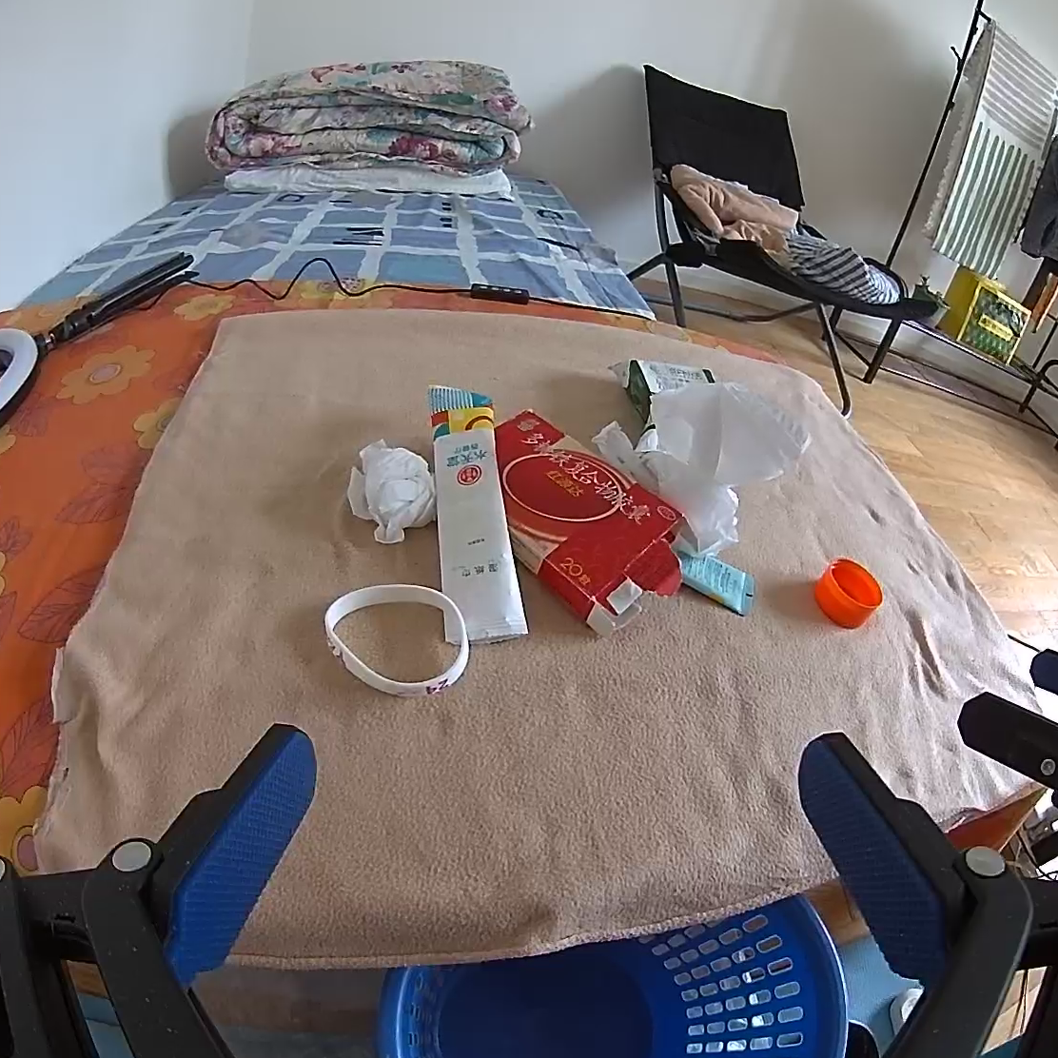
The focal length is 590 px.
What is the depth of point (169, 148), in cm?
87.0
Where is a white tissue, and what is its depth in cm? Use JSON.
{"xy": [387, 488], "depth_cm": 31.1}
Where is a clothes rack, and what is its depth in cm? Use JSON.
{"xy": [1032, 377], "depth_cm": 175.7}
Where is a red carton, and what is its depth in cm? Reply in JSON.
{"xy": [594, 536], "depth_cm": 32.0}
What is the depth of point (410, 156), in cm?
105.3
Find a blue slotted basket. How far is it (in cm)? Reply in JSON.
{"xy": [704, 1038], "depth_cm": 32.8}
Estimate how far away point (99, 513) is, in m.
0.300
